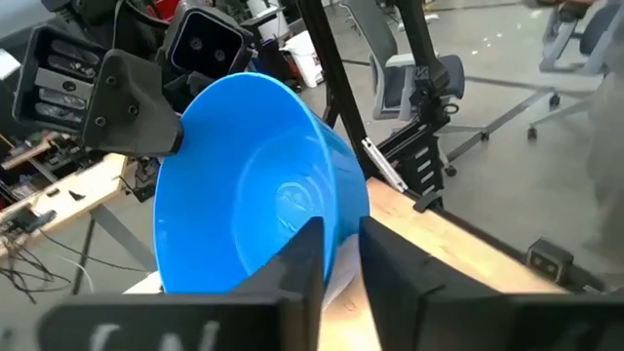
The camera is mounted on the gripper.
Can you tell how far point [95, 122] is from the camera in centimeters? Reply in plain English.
Around 17.4 cm.
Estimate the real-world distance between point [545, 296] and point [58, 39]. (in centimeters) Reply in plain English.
I get 23.2 cm.
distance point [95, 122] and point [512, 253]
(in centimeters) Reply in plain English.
About 58.1 cm.
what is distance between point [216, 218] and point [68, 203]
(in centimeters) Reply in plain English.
~209.6 cm
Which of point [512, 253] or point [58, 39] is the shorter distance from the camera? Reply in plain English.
It's point [58, 39].
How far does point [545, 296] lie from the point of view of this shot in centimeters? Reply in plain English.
That's 3.6 cm.
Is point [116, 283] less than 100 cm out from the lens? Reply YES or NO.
NO.
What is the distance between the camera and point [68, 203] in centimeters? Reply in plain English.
The camera is 178.6 cm from point [68, 203].
